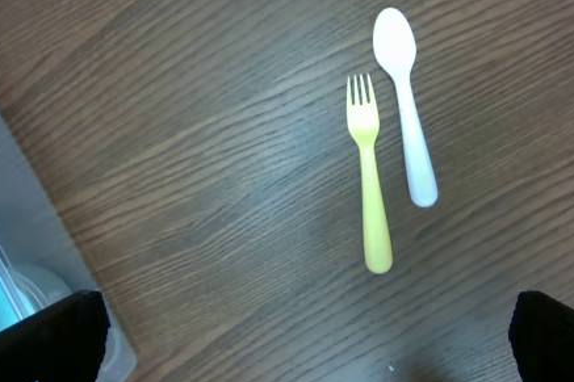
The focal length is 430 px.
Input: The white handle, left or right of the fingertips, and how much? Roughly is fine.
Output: 4 in to the right.
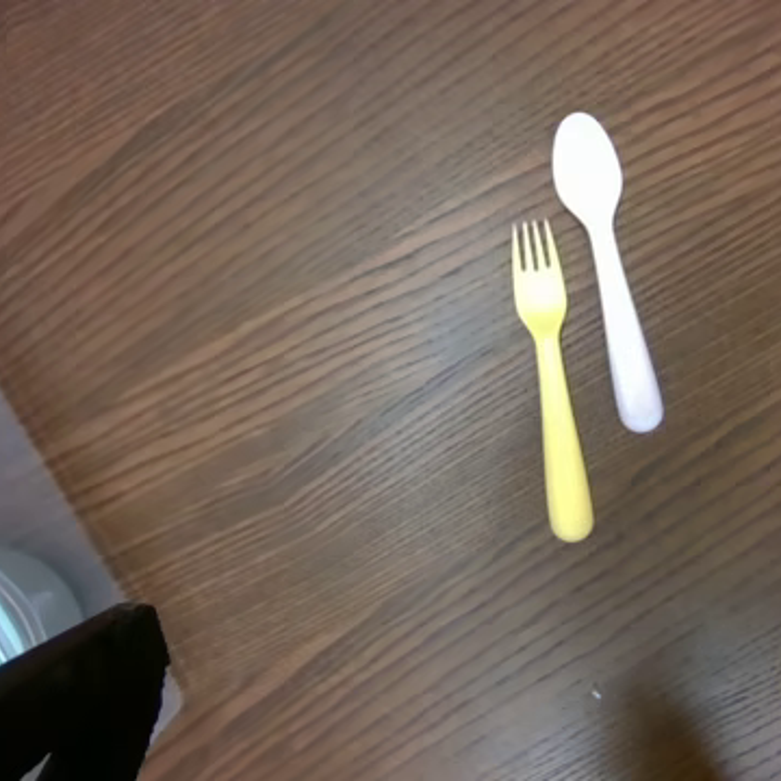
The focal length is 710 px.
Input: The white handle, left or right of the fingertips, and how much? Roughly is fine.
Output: 3 in to the right.
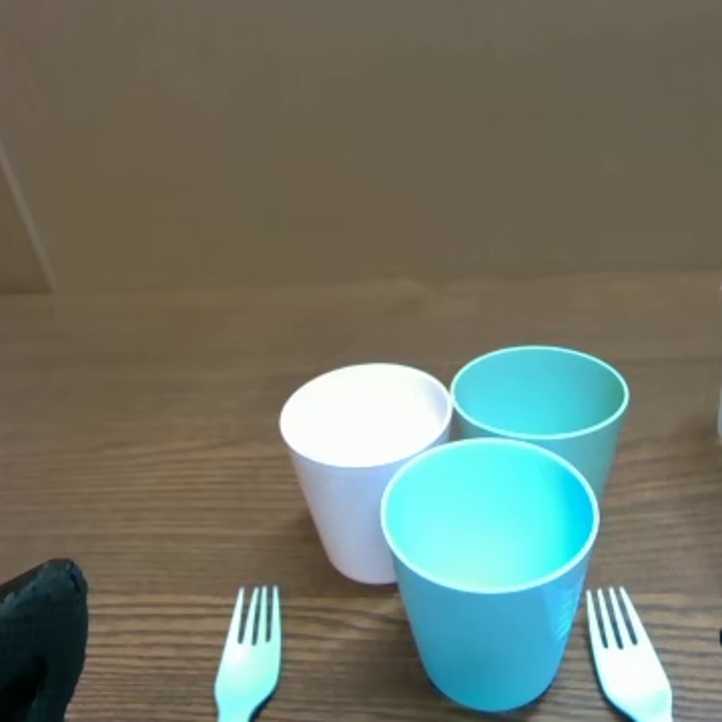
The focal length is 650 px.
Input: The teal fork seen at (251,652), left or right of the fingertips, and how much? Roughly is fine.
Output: 3 in to the left.
